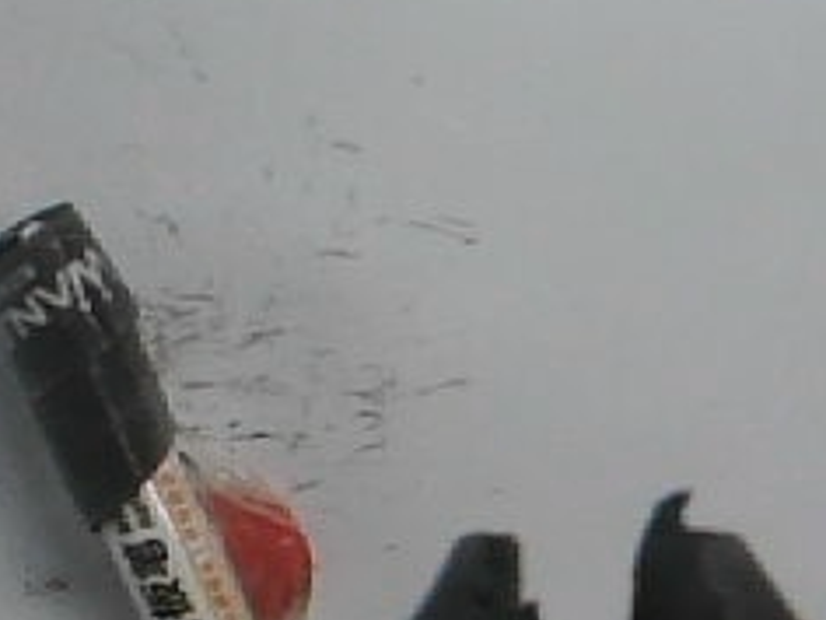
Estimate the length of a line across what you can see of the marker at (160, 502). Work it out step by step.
Physical size: about 1.7 cm
Edges: (95, 535), (198, 484)
Apparent size = sqrt((198 - 95)^2 + (535 - 484)^2) = 115 px
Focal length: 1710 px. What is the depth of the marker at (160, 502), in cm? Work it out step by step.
Distance = focal length * physical size / apparent size = 1710 * 1.7 / 115 = 25.3 cm
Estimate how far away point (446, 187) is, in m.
0.29
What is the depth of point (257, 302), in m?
0.29
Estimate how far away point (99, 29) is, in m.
0.28
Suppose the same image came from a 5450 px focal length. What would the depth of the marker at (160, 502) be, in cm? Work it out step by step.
Distance = focal length * physical size / apparent size = 5450 * 1.7 / 115 = 80.6 cm
